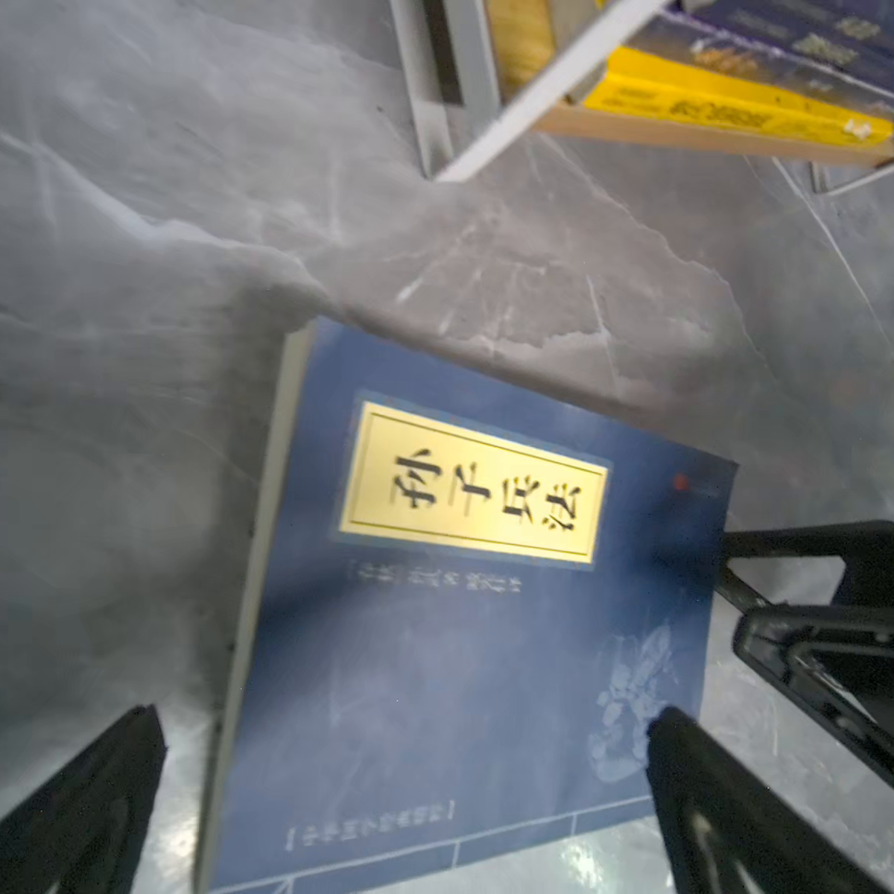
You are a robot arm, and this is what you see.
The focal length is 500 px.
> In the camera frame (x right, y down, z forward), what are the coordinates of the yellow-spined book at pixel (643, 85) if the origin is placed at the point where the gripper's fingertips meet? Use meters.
(0.065, -0.144, 0.041)
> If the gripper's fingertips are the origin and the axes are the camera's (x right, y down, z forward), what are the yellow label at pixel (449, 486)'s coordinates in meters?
(0.012, -0.042, 0.041)
